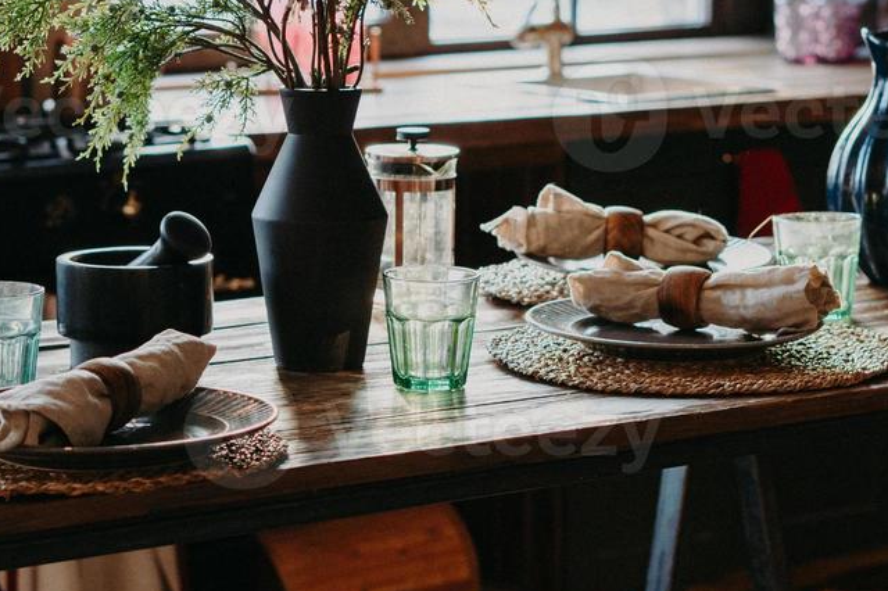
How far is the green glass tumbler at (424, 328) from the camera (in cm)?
206.2
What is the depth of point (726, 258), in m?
2.549
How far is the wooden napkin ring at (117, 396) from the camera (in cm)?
182.9
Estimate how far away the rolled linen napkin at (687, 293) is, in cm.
219.5
